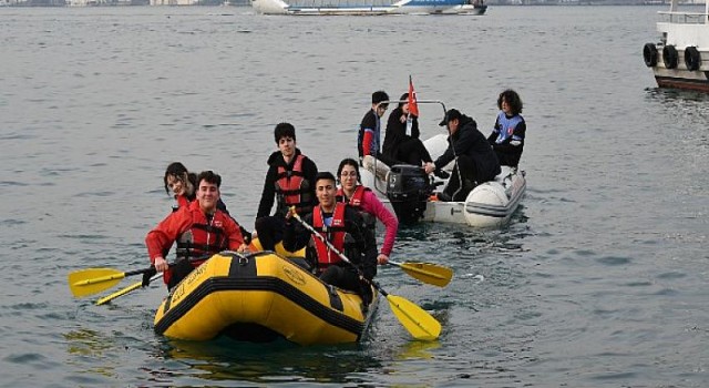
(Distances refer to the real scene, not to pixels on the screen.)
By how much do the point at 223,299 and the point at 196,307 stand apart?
0.39 meters

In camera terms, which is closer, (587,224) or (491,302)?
(491,302)

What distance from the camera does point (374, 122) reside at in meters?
17.6

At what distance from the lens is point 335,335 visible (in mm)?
11266

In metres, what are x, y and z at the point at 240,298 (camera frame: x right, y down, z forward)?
(-0.91, 0.84, 10.40)

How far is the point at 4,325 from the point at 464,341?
4.62 m

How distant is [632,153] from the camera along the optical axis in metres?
27.8

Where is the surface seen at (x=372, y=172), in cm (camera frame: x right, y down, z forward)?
(25, -29, 1752)

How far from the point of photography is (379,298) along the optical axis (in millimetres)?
12883

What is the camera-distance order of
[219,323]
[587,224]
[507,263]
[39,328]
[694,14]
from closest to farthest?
[219,323] < [39,328] < [507,263] < [587,224] < [694,14]

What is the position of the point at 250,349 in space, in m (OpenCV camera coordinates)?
(-0.92, 1.38, 11.43)

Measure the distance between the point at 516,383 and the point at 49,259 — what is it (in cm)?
752

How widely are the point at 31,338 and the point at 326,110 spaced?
27427 millimetres

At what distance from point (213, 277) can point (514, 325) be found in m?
3.70

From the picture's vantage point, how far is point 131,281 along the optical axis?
14.9m

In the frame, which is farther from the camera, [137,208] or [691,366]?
[137,208]

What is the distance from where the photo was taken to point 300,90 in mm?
48219

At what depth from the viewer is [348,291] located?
11.9 meters

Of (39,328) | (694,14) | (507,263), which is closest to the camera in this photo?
(39,328)

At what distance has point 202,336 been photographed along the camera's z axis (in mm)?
11070

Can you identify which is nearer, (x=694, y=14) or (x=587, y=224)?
(x=587, y=224)

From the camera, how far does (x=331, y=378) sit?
10859 millimetres

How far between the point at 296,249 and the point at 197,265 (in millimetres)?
1150
